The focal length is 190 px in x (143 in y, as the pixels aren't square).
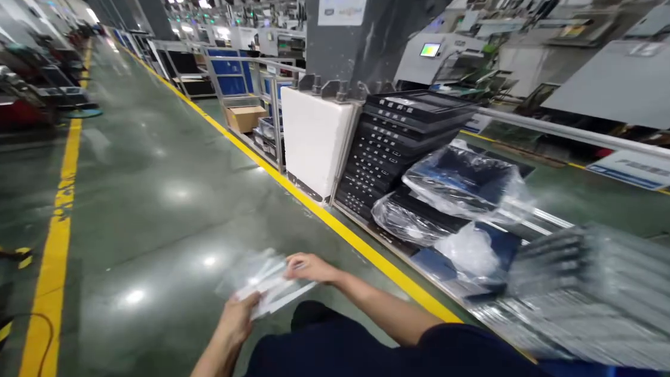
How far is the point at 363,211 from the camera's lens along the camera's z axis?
4.770ft

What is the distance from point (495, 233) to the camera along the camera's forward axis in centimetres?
137.4

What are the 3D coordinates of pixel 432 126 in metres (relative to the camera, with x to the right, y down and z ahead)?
(0.406, -0.350, 0.793)

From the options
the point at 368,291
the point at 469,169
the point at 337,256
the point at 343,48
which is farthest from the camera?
the point at 337,256

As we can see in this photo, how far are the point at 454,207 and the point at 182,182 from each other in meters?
1.97

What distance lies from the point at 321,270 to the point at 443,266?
1.05 m

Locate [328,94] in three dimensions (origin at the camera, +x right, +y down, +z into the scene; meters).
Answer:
(-0.036, -0.680, 0.969)

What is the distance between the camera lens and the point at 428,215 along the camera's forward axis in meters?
1.00

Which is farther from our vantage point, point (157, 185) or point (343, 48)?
point (157, 185)

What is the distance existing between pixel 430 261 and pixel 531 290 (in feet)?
1.35

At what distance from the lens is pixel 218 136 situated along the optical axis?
243.0cm

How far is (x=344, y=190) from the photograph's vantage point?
1.45 metres

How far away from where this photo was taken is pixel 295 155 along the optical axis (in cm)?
154.9

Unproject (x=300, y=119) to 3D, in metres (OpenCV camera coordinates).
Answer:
(-0.224, -0.587, 1.153)

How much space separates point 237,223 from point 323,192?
2.487ft

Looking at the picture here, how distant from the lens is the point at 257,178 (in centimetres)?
193.3

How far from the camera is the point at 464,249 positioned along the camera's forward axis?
1274 mm

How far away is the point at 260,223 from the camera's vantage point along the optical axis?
1523mm

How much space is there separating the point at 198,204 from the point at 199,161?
0.73 m

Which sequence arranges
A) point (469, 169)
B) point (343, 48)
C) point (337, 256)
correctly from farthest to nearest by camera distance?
point (337, 256), point (469, 169), point (343, 48)

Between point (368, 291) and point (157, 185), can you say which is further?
point (157, 185)

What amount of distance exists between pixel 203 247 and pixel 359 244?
115.5 cm
